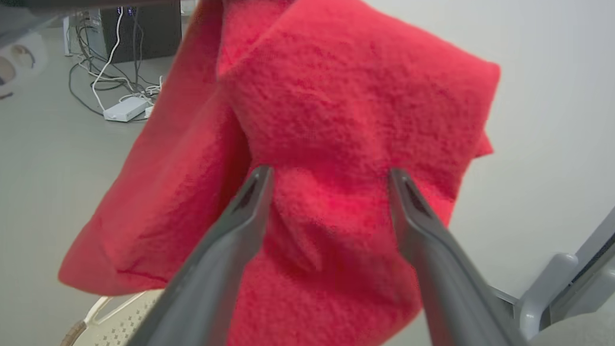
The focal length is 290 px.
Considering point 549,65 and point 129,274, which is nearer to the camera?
point 129,274

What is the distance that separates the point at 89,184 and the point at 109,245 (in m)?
0.902

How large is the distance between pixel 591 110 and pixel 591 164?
3.65 inches

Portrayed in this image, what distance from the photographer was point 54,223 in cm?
70.9

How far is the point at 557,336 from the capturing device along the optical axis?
0.335 meters

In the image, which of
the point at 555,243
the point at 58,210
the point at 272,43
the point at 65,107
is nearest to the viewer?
the point at 272,43

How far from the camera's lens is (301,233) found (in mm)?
96

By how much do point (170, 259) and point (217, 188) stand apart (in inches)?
1.32

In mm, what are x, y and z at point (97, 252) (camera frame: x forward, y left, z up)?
(111, 76, -29)

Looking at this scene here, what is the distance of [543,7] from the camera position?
1.282 feet

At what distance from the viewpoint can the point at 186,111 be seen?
107 mm

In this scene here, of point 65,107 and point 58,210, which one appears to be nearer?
point 58,210

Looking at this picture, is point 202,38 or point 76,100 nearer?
point 202,38

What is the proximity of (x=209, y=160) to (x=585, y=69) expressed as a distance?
1.860ft

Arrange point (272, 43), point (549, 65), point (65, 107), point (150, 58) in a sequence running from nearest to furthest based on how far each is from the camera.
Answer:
point (272, 43)
point (549, 65)
point (65, 107)
point (150, 58)

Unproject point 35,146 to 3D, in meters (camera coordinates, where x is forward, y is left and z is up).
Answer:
(0.936, 0.844, 0.083)

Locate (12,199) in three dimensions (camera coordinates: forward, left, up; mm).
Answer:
(750, 733, -66)

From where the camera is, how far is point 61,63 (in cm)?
148.5

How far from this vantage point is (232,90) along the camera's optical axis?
0.085 m

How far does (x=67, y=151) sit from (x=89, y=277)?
3.499ft

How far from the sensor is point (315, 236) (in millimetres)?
97

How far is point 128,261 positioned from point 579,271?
74.2 centimetres

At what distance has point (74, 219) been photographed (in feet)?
2.390
